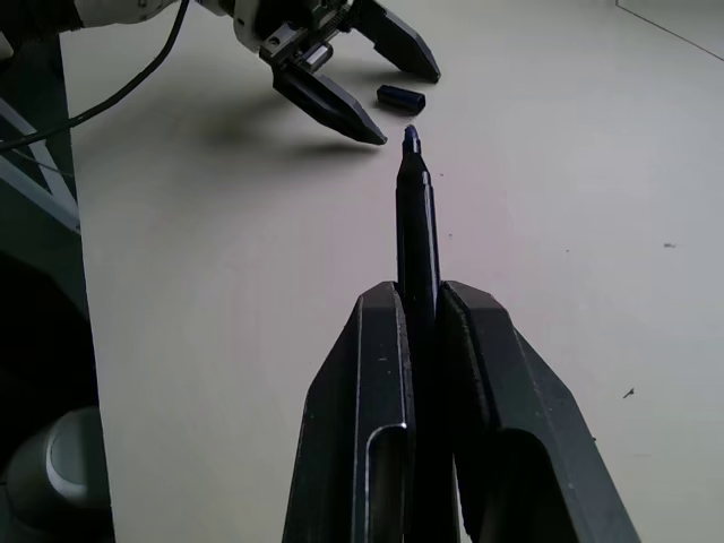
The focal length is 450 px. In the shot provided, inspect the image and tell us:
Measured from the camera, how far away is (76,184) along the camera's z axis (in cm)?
30.9

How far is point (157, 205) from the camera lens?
0.281 metres

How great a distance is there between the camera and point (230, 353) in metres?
0.209

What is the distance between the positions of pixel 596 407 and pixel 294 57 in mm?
239

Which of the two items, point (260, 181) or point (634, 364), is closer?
point (634, 364)

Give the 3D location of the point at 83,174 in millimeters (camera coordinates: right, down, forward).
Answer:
(-192, -68, 311)

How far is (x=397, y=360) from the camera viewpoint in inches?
2.61

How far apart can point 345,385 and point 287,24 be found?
251mm

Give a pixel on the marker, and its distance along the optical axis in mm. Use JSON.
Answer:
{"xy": [417, 226], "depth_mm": 97}

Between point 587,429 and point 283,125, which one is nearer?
point 587,429

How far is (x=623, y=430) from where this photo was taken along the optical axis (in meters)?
0.164

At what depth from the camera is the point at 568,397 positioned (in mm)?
63

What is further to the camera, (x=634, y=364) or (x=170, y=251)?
(x=170, y=251)

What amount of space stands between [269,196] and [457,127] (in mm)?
119

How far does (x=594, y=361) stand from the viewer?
18.0 cm

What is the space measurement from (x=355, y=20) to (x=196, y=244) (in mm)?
177

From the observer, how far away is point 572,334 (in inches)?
7.40

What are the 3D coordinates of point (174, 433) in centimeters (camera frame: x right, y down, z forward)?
(-7.9, 7.1, 19.4)
